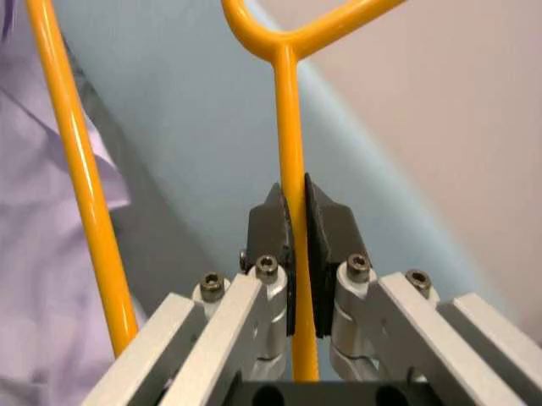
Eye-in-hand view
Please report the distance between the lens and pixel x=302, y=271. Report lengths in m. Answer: 0.125m
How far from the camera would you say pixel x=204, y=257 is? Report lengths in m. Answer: 0.617m
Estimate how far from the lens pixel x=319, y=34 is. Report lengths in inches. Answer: 5.0in
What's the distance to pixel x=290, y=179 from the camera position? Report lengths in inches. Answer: 5.0in
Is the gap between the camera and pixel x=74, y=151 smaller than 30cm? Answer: yes
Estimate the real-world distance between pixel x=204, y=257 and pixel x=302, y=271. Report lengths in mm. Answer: 522mm
